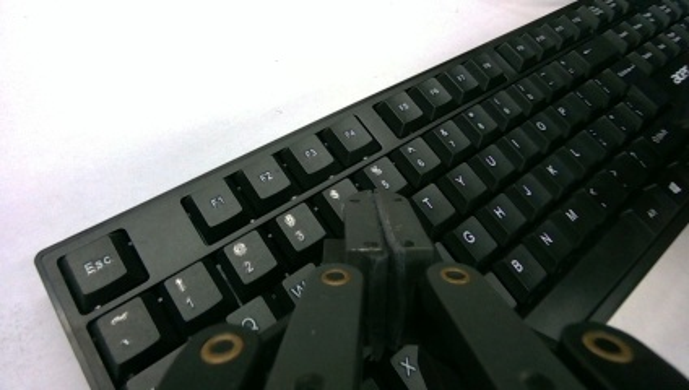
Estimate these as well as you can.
Which is the closer of the two, the surface at <301, 176> or the surface at <371, 273>? Use a full sentence.
From the camera's viewpoint, the closer of the surface at <301, 176> and the surface at <371, 273> is the surface at <371, 273>.
If you measured straight from the surface at <85, 90> to the surface at <371, 273> with a ruler, what would you get? No need to be exact. Use a full sentence.
The surface at <85, 90> and the surface at <371, 273> sit about 15 cm from each other.
For the log: distance between the surface at <301, 176> and the surface at <632, 277>? No need to be exact. Use a full sentence.
The vector from the surface at <301, 176> to the surface at <632, 277> has a length of 14 cm.
Give me the depth of the surface at <530, 281>. No need to be exact. Use a full sentence.
The surface at <530, 281> is at a depth of 13 cm.
Along the viewing direction, how far away is the surface at <99, 320>? No need to be exact. Use a full sentence.
In camera coordinates, the surface at <99, 320> has a depth of 10 cm.
